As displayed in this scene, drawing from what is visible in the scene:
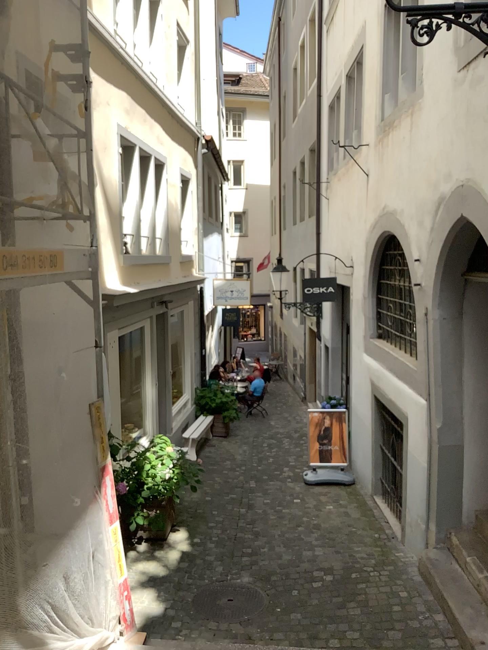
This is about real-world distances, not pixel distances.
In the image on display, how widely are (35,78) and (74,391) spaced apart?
1811mm

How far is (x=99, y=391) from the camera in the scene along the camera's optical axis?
402cm

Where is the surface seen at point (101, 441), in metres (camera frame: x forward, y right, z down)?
(4.04, -1.08, 0.89)

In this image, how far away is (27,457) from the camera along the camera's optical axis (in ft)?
8.61

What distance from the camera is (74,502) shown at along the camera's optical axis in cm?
338

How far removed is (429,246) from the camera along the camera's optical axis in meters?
4.77

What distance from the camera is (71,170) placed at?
10.6ft

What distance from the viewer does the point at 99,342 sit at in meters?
4.00

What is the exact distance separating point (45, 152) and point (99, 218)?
3.31ft

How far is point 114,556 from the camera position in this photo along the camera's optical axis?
13.6 feet

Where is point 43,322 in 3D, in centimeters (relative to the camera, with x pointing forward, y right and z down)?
(286, -107, 0)

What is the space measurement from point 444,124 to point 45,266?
3.43m

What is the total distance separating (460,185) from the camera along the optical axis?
14.1 feet

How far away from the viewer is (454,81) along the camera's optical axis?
424cm

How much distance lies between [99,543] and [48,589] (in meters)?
0.88

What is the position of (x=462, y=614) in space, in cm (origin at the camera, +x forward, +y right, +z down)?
(424, 171, 230)
